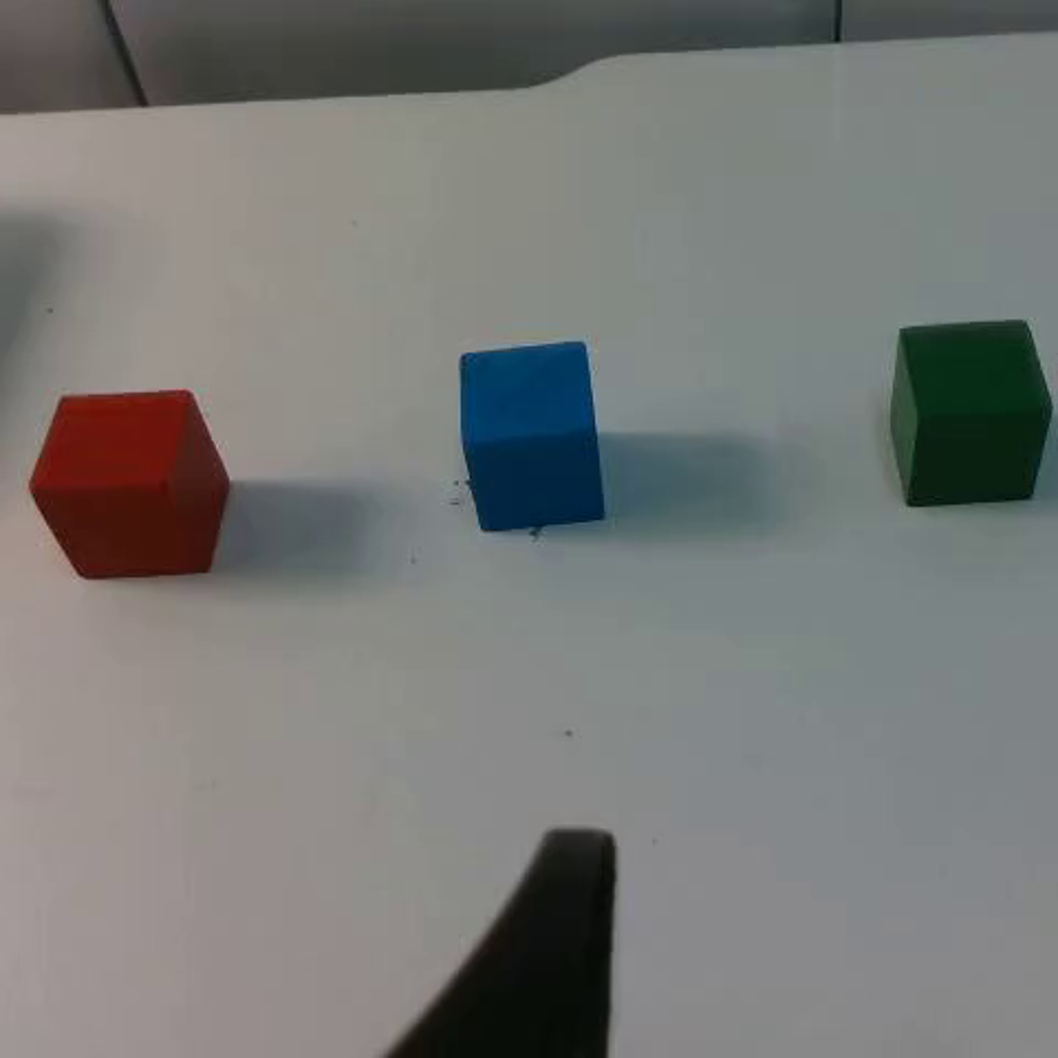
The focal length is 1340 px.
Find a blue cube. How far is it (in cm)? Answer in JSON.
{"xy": [532, 433], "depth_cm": 48.5}
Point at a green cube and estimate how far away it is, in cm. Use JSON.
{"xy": [973, 411], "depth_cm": 48.3}
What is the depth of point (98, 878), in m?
0.434
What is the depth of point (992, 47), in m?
0.738
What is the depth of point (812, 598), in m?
0.495
